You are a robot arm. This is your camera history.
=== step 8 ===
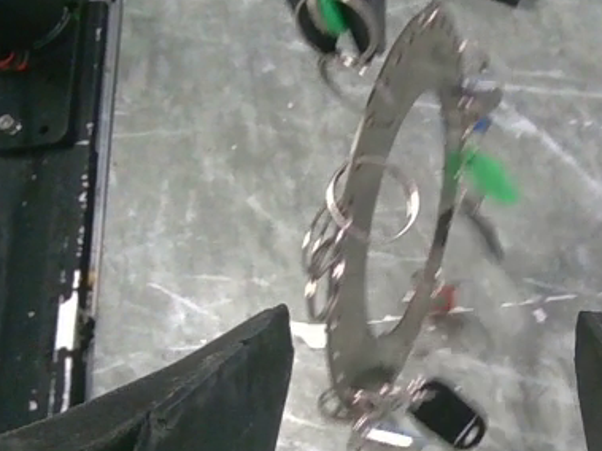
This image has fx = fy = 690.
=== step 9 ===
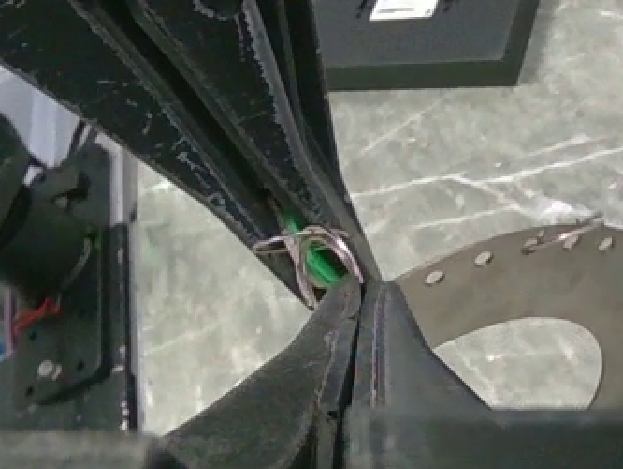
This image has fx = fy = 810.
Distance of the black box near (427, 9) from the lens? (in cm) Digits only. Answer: 49.9
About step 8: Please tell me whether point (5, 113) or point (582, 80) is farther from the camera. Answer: point (5, 113)
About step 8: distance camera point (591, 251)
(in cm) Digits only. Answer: 36.9
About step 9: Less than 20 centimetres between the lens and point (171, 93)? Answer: yes
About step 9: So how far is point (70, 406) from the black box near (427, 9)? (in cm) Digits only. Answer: 33.0
